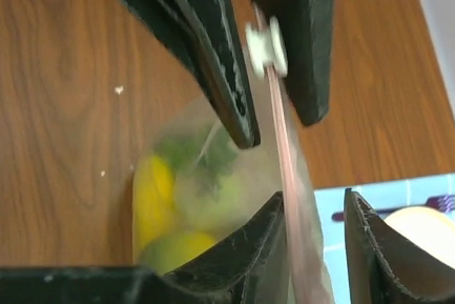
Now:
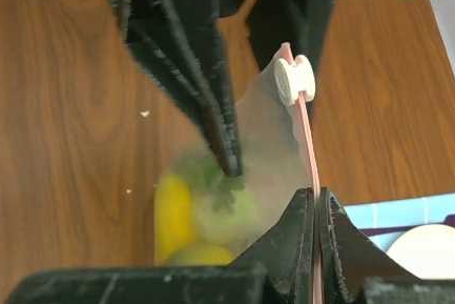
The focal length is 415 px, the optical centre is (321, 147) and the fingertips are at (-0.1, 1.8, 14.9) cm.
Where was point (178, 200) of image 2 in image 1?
[158, 183]
